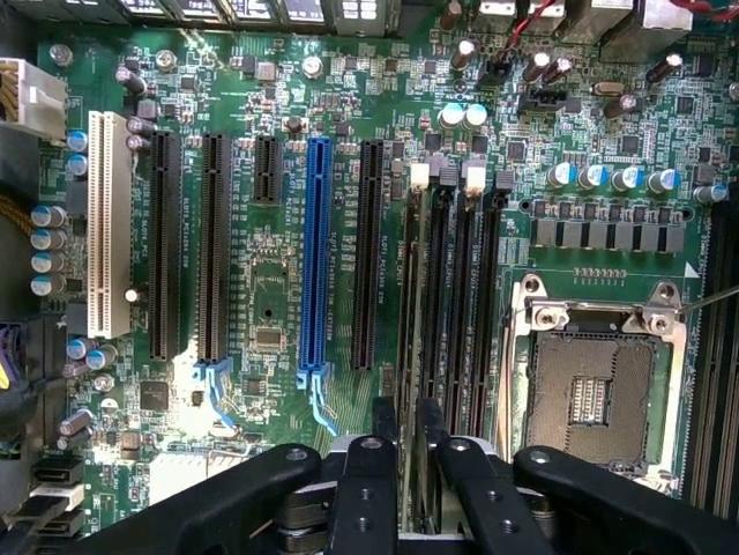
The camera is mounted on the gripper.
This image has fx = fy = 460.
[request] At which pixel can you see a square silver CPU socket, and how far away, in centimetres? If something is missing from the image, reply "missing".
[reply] (595, 386), 18.7 centimetres
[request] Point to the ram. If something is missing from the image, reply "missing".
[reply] (407, 386)
